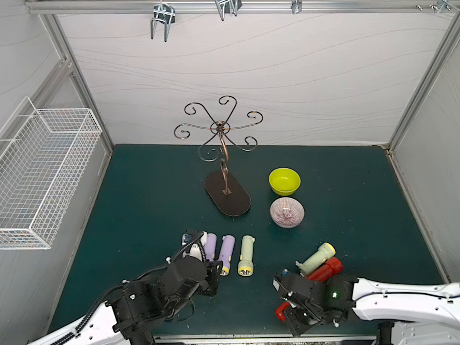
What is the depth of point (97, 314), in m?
0.50
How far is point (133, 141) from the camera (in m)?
1.22
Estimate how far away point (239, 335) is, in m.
0.81
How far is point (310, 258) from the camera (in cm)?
89.9
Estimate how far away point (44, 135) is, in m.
0.81
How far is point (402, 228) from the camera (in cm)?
100.0
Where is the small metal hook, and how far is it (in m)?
(296, 5), 0.793 m
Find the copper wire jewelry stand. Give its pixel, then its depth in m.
(220, 126), 0.840 m
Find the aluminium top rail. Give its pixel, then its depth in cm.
(32, 5), 78.4 cm
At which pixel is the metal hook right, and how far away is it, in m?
(444, 1), 0.779 m
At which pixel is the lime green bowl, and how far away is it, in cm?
(284, 181), 110.1 cm
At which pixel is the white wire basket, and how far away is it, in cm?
(18, 193), 69.7 cm
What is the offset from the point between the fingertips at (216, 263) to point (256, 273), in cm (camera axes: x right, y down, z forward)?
11.0, 6.7, 12.4
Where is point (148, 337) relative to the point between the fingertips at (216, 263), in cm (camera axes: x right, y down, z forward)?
-14.5, 14.1, -8.4
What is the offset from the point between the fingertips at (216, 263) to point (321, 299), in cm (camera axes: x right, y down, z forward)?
23.0, 3.3, -14.0
